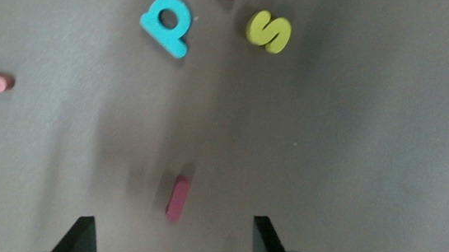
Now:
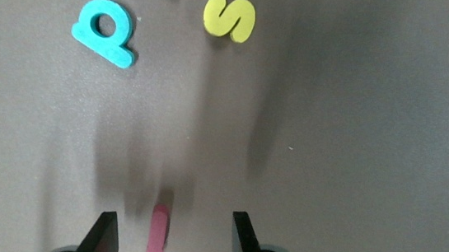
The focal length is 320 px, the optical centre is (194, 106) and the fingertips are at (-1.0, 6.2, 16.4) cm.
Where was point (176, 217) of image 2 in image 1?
[193, 189]
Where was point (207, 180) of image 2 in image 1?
[223, 161]
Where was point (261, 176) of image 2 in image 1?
[268, 164]
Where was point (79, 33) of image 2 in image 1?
[146, 22]
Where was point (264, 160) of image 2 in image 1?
[273, 151]
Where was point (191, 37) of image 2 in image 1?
[234, 42]
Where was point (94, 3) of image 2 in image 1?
out of view
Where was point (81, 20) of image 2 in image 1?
[150, 11]
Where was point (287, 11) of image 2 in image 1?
[314, 35]
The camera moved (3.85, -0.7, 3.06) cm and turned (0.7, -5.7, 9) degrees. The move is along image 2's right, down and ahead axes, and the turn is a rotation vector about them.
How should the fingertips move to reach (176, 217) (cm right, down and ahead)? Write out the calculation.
Same point in image 1: (193, 189)
Lens distortion: small
With the camera's turn undone = (193, 189) rotated by (-0.7, 5.7, -9) degrees = (238, 190)
Shift in x = 238 - 176 = 62 px
Pixels from centre = 238 - 194 = 44 px
Depth = (focal length * move right - pixels from centre * move ahead) / shift = (320 * 3.85 - 44 * 3.06) / 62 = (1232 - 134.64) / 62 = 1097.36 / 62 = 17.7 cm
Right of the camera = (x - centre x) * depth / focal length = (176 - 194) * 17.7 / 320 = -1.0 cm
Down from the camera = (y - centre y) * depth / focal length = (217 - 106) * 17.7 / 320 = 6.1 cm
From the fingertips = (right, down, depth) - fingertips = (-1.0, 6.1, 17.7) - (-1.0, 6.2, 16.4) = (0.0, -0.1, 1.3) cm
If I closed now, would that point be between the fingertips? maybe
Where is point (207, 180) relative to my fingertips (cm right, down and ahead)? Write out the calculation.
Same point in image 1: (223, 161)
Lens distortion: small
With the camera's turn undone = (223, 161) rotated by (-0.7, 5.7, -9) degrees = (264, 158)
Shift in x = 264 - 207 = 57 px
Pixels from centre = 264 - 194 = 70 px
Depth = (focal length * move right - pixels from centre * move ahead) / shift = (320 * 3.85 - 70 * 3.06) / 57 = (1232 - 214.2) / 57 = 1017.8 / 57 = 17.9 cm
Right of the camera = (x - centre x) * depth / focal length = (207 - 194) * 17.9 / 320 = 0.7 cm
Down from the camera = (y - centre y) * depth / focal length = (180 - 106) * 17.9 / 320 = 4.1 cm
From the fingertips = (right, down, depth) - fingertips = (0.7, 4.1, 17.9) - (-1.0, 6.2, 16.4) = (1.7, -2.1, 1.5) cm
If I closed now, would that point be between the fingertips? no
